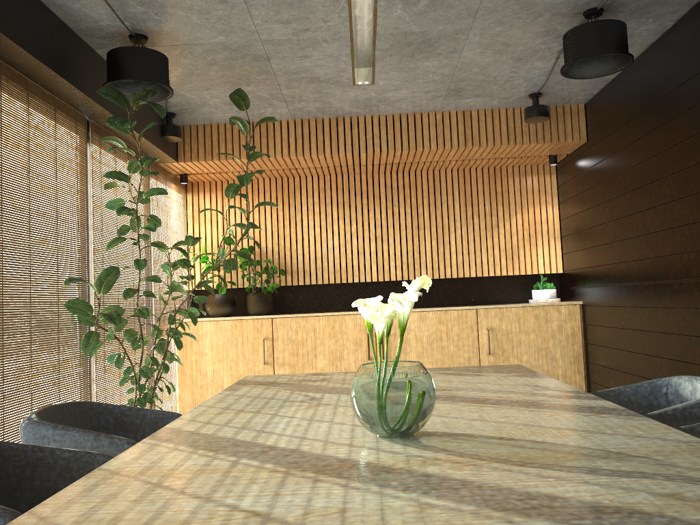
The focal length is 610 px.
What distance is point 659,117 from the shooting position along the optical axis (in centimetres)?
516

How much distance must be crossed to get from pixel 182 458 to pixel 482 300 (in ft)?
21.6

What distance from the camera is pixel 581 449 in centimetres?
177

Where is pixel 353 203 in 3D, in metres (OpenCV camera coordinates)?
(0.05, -0.78, 7.97)

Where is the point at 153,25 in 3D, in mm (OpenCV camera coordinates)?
(-1454, -1753, 4486)

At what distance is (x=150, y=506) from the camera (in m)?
1.43

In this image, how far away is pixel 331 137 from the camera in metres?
7.23

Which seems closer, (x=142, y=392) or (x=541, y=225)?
(x=142, y=392)

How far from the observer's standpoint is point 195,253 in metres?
7.99

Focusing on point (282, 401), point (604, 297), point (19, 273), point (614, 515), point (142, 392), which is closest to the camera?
point (614, 515)

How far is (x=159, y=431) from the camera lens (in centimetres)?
232

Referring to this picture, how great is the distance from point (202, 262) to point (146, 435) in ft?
14.8

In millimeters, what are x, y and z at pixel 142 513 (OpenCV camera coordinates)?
(-473, 573, 1383)

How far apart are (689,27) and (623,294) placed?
254cm

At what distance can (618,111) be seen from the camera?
19.5 feet

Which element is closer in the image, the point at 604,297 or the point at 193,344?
the point at 604,297

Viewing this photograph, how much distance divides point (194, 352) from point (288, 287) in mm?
1525

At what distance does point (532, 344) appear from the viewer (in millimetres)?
7194

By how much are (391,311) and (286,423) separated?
0.69 m

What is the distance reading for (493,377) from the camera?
3.40m

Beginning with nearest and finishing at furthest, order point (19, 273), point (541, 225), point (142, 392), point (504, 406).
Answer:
point (504, 406) → point (19, 273) → point (142, 392) → point (541, 225)

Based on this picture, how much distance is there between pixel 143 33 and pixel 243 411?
10.7ft

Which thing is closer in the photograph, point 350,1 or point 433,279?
point 350,1
